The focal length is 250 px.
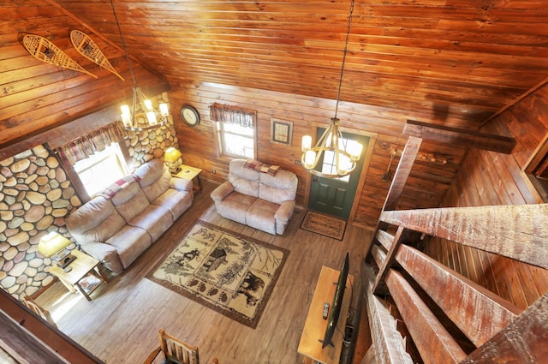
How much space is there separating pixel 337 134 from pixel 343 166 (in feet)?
1.04

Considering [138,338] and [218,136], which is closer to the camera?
[138,338]

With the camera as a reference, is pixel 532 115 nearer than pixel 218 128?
Yes

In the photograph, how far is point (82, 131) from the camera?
3604 mm

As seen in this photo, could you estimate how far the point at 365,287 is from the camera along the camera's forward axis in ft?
11.9

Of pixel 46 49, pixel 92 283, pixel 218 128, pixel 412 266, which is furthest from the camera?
pixel 218 128

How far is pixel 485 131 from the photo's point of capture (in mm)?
3031

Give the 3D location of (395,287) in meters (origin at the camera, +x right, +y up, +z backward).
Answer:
(0.88, -0.77, -1.82)

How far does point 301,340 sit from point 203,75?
13.6ft

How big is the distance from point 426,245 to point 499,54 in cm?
245

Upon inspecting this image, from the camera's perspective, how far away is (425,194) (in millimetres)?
3953

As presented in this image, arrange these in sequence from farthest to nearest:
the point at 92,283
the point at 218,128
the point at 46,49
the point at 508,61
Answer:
the point at 218,128 > the point at 92,283 > the point at 46,49 > the point at 508,61

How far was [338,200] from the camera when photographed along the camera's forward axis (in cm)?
486

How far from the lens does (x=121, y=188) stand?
4.26m

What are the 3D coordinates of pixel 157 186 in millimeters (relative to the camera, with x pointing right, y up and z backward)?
(-2265, -83, -4852)

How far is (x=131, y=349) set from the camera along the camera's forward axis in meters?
3.07

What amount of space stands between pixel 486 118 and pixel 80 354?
419 centimetres

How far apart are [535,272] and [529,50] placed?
1.61 meters

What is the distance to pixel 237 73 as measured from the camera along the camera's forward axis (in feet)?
12.6

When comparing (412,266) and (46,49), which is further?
(46,49)

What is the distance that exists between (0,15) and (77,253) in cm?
304

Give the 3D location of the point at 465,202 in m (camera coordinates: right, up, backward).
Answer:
(2.27, -0.24, -2.97)

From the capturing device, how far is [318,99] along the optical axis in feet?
13.0
